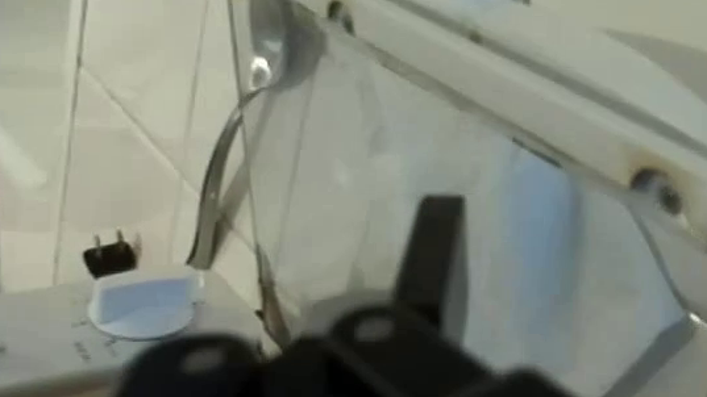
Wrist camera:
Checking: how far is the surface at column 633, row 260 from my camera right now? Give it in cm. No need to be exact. I'd estimate 27 cm.
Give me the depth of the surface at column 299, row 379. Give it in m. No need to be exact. 0.12 m, roughly.
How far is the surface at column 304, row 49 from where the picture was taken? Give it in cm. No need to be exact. Somewhere near 41 cm.
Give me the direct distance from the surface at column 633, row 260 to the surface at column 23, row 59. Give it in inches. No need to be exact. 34 in
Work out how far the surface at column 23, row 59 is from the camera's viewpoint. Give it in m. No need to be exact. Roughly 1.01 m.
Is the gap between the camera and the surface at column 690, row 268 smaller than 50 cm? yes
